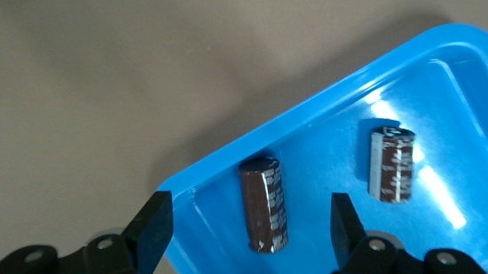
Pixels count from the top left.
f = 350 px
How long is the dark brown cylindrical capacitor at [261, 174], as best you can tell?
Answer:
Roughly 6.5cm
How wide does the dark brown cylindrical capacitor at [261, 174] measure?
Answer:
Roughly 2.8cm
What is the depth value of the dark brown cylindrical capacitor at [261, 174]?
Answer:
Roughly 22.6cm
